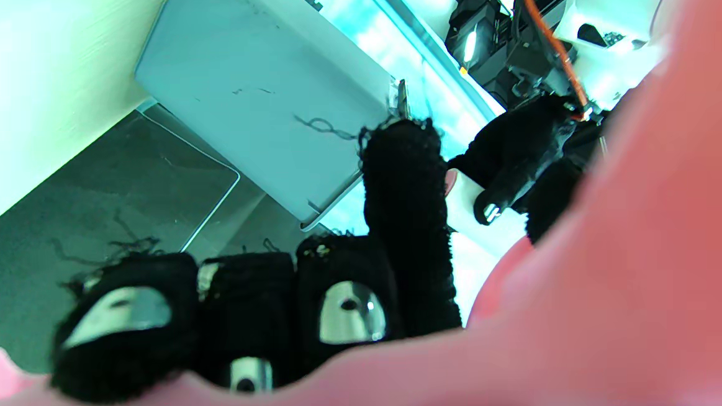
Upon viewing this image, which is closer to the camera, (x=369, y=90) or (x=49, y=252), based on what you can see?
(x=369, y=90)

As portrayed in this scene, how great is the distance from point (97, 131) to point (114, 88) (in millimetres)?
60

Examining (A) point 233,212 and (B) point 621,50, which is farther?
(A) point 233,212

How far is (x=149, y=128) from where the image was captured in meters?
0.490

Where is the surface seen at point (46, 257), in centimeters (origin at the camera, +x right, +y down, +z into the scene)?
(-34.5, 6.0, 36.5)

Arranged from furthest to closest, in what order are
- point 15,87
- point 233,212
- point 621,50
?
point 233,212 → point 621,50 → point 15,87

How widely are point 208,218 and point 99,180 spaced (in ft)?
0.448

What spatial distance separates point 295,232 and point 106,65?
1.035 ft

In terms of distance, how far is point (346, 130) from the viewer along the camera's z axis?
341mm

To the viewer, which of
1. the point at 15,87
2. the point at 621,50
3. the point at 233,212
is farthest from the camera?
the point at 233,212

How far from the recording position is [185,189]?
0.476 meters

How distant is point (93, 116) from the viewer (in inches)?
13.03

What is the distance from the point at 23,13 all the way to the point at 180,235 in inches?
11.97

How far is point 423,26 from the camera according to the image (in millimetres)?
828

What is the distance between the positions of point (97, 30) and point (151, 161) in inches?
9.84

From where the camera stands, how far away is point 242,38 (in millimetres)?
309

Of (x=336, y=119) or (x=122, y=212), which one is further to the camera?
(x=122, y=212)

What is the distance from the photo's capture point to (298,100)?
0.332 metres

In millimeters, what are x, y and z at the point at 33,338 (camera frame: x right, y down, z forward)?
(-331, 137, 336)

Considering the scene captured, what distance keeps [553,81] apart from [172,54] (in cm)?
35.1

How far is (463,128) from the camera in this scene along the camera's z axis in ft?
3.049

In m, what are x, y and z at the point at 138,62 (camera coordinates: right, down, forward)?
(-0.223, -0.141, 0.335)

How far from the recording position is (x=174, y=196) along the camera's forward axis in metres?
0.463
